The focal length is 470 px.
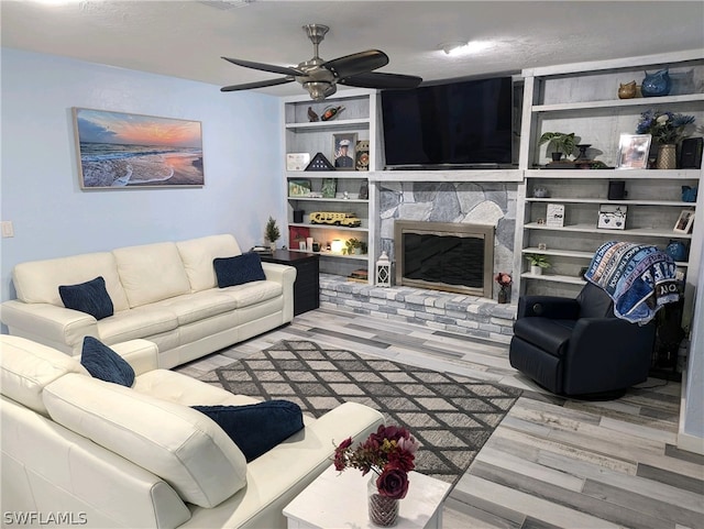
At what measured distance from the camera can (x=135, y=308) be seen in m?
4.11

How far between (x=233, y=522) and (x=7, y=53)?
392 centimetres

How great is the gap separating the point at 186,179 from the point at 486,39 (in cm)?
321

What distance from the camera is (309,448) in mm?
1798

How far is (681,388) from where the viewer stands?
359cm

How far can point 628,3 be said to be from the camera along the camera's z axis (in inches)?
104

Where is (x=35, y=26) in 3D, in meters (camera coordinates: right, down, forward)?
(-2.02, -1.52, 3.04)

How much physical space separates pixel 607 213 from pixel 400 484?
3.70 metres

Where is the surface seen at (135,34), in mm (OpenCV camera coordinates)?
(-1460, -1553, 3205)

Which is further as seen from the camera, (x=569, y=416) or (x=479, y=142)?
(x=479, y=142)

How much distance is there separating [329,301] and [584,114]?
3.33 m

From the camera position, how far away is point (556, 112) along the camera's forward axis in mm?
4480

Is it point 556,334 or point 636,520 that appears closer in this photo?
point 636,520

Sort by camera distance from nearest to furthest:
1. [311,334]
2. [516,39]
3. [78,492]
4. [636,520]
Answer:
[78,492], [636,520], [516,39], [311,334]

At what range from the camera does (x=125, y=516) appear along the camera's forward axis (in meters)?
1.42

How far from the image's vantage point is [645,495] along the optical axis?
2.43 metres

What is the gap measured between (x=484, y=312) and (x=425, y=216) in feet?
4.38

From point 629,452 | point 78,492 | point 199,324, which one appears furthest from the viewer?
point 199,324

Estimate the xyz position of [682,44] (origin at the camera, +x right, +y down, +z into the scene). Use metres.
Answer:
(2.43, -1.62, 3.49)

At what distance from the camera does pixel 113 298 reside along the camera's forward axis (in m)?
4.04

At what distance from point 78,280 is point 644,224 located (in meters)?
4.86

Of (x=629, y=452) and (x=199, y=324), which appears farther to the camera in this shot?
(x=199, y=324)

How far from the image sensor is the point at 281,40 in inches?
131
